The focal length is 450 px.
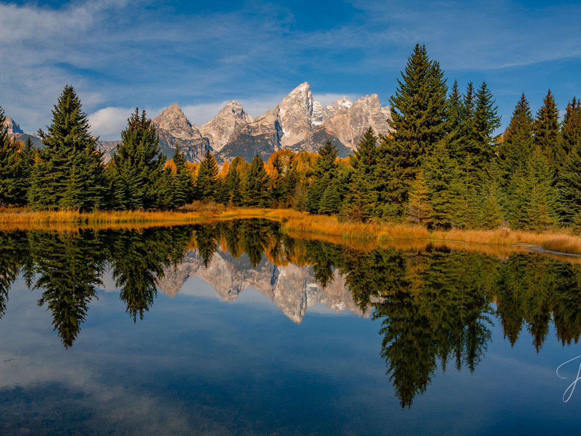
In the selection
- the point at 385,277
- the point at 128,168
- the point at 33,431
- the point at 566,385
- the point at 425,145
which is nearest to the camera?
the point at 33,431

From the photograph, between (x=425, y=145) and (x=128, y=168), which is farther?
(x=128, y=168)

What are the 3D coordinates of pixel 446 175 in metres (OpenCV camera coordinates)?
(11.38, -3.06, 32.57)

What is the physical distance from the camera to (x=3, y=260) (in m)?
17.5

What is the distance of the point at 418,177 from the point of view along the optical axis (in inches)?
1262

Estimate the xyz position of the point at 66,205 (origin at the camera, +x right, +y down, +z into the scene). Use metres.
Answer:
(-21.33, -1.22, 43.25)

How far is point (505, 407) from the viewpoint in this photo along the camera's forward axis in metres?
5.89

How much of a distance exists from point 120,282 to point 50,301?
10.1 ft

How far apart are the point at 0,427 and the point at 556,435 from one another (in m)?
6.25

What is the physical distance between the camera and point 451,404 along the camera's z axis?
19.4 feet

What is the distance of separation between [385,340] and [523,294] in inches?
238

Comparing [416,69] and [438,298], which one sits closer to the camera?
[438,298]

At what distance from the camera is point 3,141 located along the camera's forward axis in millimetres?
44700

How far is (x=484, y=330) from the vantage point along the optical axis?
9250 millimetres

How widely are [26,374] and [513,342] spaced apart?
27.9 feet

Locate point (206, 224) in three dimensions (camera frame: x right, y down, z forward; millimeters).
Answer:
(-9552, 779, 51719)

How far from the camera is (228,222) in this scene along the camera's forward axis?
57.9m

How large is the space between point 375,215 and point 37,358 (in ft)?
106

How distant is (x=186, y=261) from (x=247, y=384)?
14293 millimetres

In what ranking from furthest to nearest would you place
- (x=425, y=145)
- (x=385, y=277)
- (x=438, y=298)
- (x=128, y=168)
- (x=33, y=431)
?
(x=128, y=168)
(x=425, y=145)
(x=385, y=277)
(x=438, y=298)
(x=33, y=431)

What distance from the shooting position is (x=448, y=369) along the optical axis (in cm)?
722

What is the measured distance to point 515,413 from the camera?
5.69m

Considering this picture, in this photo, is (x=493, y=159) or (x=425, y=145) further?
(x=493, y=159)
